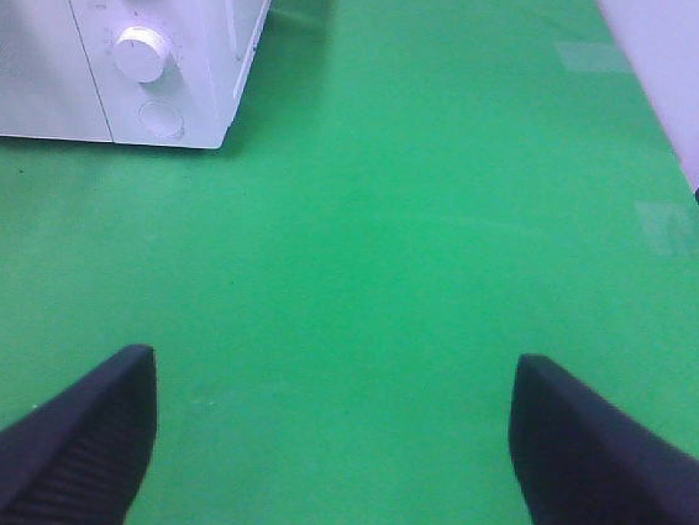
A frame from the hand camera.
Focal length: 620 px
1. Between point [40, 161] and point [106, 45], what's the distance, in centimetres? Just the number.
14.0
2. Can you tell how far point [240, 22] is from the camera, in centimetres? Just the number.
52.8
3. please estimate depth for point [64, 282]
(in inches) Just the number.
17.4
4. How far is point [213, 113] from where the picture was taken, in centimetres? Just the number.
48.9
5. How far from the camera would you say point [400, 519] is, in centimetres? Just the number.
34.3
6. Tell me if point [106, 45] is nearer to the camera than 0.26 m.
no
